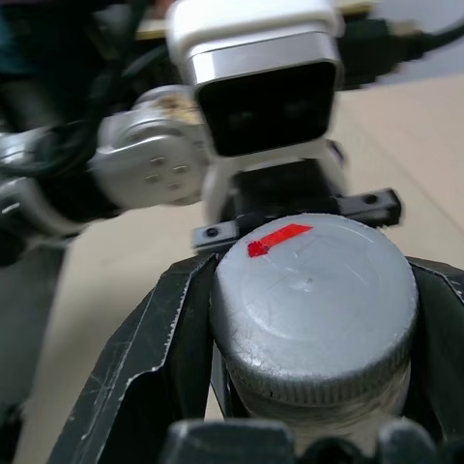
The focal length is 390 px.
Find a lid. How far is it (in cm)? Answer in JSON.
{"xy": [313, 304], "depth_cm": 8.1}
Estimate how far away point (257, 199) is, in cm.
13.7
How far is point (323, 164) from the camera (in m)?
0.14
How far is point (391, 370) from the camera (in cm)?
7.5
